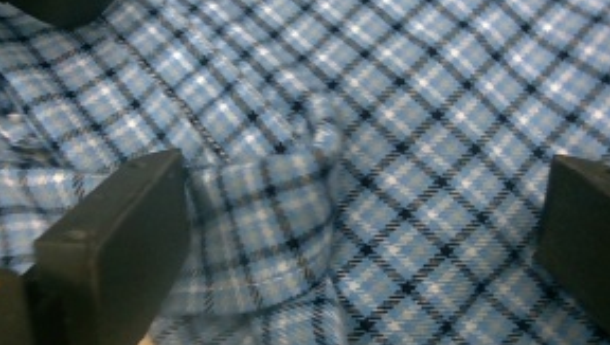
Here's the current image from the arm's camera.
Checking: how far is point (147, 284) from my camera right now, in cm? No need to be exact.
7 cm
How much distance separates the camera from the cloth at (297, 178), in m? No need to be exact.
0.10 m
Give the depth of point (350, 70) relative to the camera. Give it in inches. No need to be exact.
4 in
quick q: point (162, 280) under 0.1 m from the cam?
yes
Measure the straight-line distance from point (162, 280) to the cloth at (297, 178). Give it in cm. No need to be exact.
3 cm
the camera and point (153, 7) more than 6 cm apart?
yes
